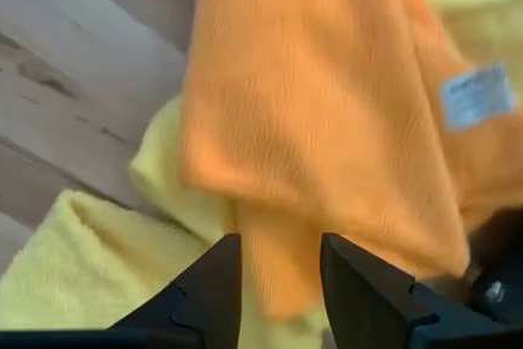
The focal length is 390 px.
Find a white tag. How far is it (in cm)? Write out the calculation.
Pixel: (475, 94)
Endpoints: (445, 108), (509, 85)
Apparent span = √((509 - 445)² + (108 - 85)²) = 68 px
True span ≈ 2.8 cm
Distance = focal length · true span / apparent span = 390 · 2.8 / 68 = 16.1 cm
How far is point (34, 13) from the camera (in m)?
0.192
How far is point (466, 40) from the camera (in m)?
0.173
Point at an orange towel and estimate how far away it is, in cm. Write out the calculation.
Pixel: (318, 142)
Endpoints: (233, 204), (443, 28)
Apparent span = √((443 - 233)² + (204 - 28)²) = 274 px
True span ≈ 11.5 cm
Distance = focal length · true span / apparent span = 390 · 11.5 / 274 = 16.4 cm
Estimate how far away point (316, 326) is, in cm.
20.9
